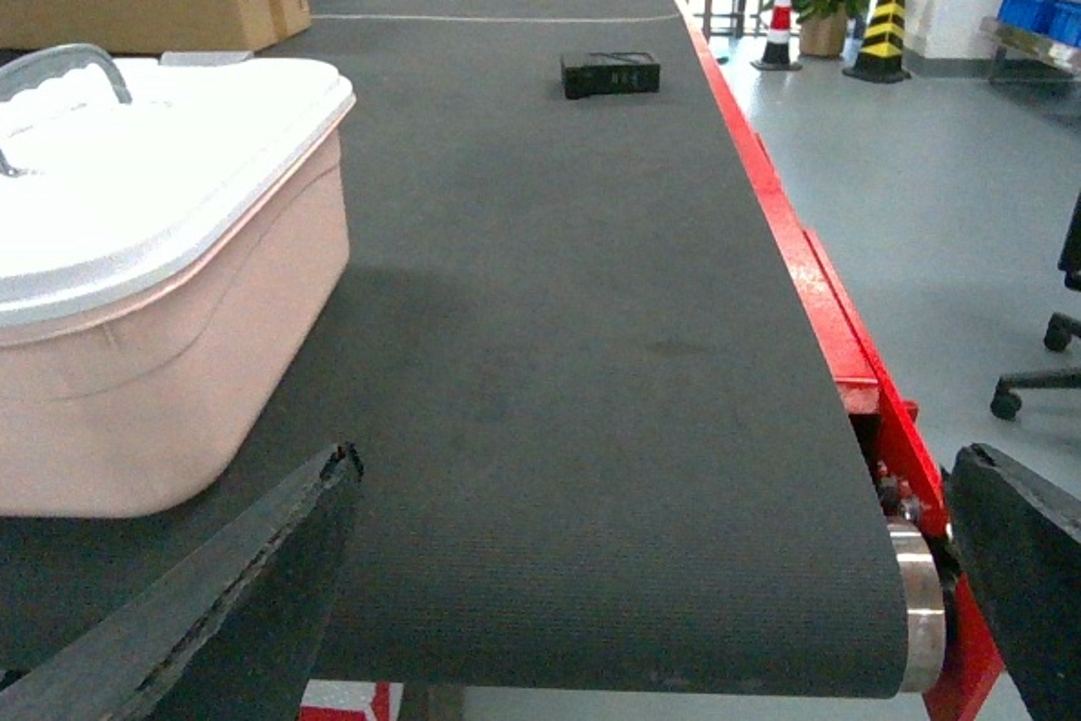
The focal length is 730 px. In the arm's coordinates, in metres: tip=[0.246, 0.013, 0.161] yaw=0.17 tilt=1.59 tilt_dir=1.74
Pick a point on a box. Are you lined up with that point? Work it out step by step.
Box: pixel (155, 360)
Where the gripper would land if it went straight down: below the picture
Gap right in the picture ~ -0.195 m
Gap up in the picture ~ 0.181 m
Picture right, in the arm's axes = (cos(yaw), sin(yaw)) = (cos(0.17), sin(0.17)) = (0.986, 0.169)
Picture up, in the arm's axes = (-sin(yaw), cos(yaw)) = (-0.169, 0.986)
Move = gap right * picture right + gap up * picture up = -0.195 * (0.986, 0.169) + 0.181 * (-0.169, 0.986) = (-0.223, 0.146) m
Goal = tip + move = (0.246, 0.013) + (-0.223, 0.146) = (0.023, 0.159) m
Length of the move = sqrt((-0.223)**2 + 0.146**2) = 0.267 m
Lined up (within 0.02 m)? 0.267 >= 0.02, so no
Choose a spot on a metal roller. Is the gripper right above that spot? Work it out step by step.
Metal roller: pixel (914, 603)
Where the gripper would land if it went straight down: below the picture
Gap right in the picture ~ 0.149 m
Gap up in the picture ~ 0.156 m
Picture right, in the arm's axes = (cos(yaw), sin(yaw)) = (cos(0.17), sin(0.17)) = (0.986, 0.169)
Picture up, in the arm's axes = (-sin(yaw), cos(yaw)) = (-0.169, 0.986)
Move = gap right * picture right + gap up * picture up = 0.149 * (0.986, 0.169) + 0.156 * (-0.169, 0.986) = (0.121, 0.179) m
Goal = tip + move = (0.246, 0.013) + (0.121, 0.179) = (0.367, 0.192) m
Length of the move = sqrt(0.121**2 + 0.179**2) = 0.216 m
Lined up (within 0.02 m)? 0.216 >= 0.02, so no
